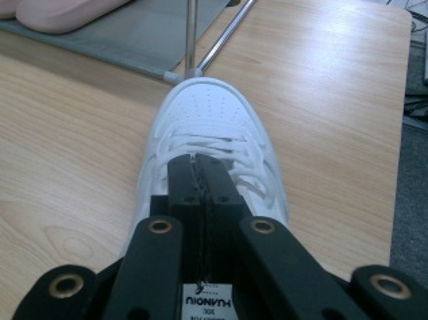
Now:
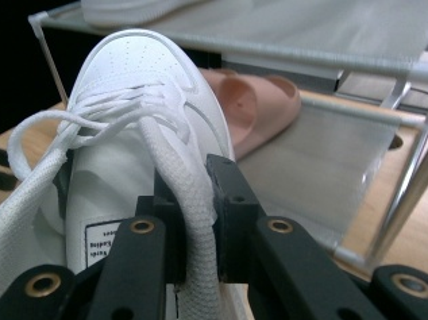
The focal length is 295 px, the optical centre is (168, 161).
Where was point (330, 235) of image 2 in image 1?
[161, 65]
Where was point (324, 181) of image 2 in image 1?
[168, 31]
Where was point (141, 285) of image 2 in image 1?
on the gripper
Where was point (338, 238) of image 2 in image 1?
[169, 67]
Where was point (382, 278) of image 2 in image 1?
on the gripper
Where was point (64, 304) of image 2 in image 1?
on the gripper
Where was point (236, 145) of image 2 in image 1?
[88, 1]
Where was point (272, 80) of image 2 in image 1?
out of view
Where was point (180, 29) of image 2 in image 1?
out of view
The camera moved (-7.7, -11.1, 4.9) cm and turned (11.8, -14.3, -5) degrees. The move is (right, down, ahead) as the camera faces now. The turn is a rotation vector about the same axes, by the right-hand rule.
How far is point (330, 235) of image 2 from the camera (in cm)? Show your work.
Match in image 1: (161, 65)
Lens distortion: small
Corrected for the turn = (161, 65) rotated by (-11.8, 14.3, 5) degrees = (240, 130)
Disparity in y = 130 - 235 = -105 px
Pixels from centre = 130 - 161 = -31 px
Depth = (focal length * move down - pixels from centre * move ahead) / disparity = (295 * (-11.1) - (-31) * 4.9) / (-105) = (-3274.5 - (-151.9)) / (-105) = -3122.6 / (-105) = 29.7 cm
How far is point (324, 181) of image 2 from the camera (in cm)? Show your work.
Match in image 1: (168, 31)
Lens distortion: small
Corrected for the turn = (168, 31) rotated by (-11.8, 14.3, 5) degrees = (249, 99)
Disparity in y = 99 - 181 = -82 px
Pixels from centre = 99 - 161 = -62 px
Depth = (focal length * move down - pixels from centre * move ahead) / disparity = (295 * (-11.1) - (-62) * 4.9) / (-82) = (-3274.5 - (-303.8)) / (-82) = -2970.7 / (-82) = 36.2 cm
